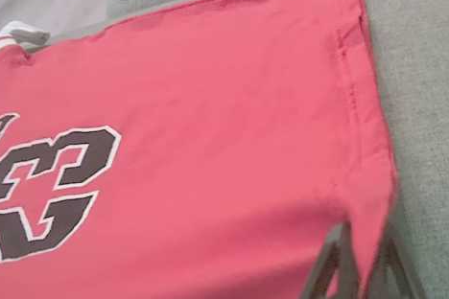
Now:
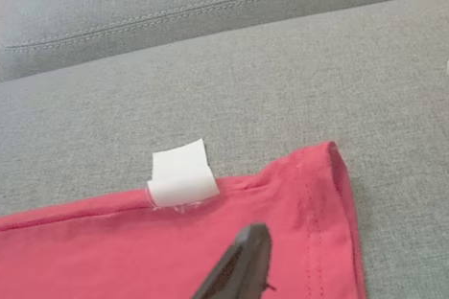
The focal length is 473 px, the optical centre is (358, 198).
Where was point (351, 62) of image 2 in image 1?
out of view
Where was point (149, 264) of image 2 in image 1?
[269, 78]
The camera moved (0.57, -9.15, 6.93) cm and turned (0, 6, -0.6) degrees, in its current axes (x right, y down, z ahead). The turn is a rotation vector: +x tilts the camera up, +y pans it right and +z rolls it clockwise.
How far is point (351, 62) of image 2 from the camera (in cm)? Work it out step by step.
Match in image 1: out of view, so can't triangulate
Estimated depth ≈ 27.4 cm
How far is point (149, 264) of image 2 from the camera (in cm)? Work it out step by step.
Match in image 1: (269, 78)
Lens distortion: small
Corrected for the turn = (269, 78) rotated by (0, -6, 0.6) degrees = (218, 74)
Parallax in y = 74 - 264 = -190 px
Pixels from centre = 74 - 198 = -124 px
Depth = (focal length × move down - pixels from centre × move ahead) / parallax = (473 × (-9.15) - (-124) × 6.93) / (-190) = (-4327.95 - (-859.32)) / (-190) = -3468.63 / (-190) = 18.3 cm
